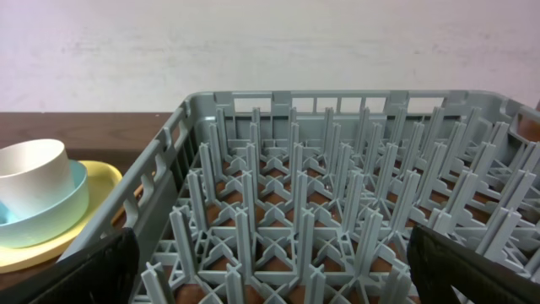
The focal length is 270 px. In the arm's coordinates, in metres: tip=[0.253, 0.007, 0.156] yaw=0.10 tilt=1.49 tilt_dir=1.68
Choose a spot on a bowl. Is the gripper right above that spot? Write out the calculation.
Bowl: pixel (25, 232)
Spot straight below the gripper: below the image
Error right in the image ≈ -0.255 m
Error up in the image ≈ 0.134 m
Image right, in the arm's axes = (cos(yaw), sin(yaw)) = (cos(0.10), sin(0.10)) = (0.995, 0.100)
Image up, in the arm's axes = (-sin(yaw), cos(yaw)) = (-0.100, 0.995)
Move = error right · image right + error up · image up = -0.255 · (0.995, 0.100) + 0.134 · (-0.100, 0.995) = (-0.267, 0.108) m
New position = tip + move = (0.253, 0.007) + (-0.267, 0.108) = (-0.014, 0.115) m
Length of the move = √((-0.267)² + 0.108²) = 0.288 m
Lined up (within 0.02 m)? 0.288 ≥ 0.02, so no
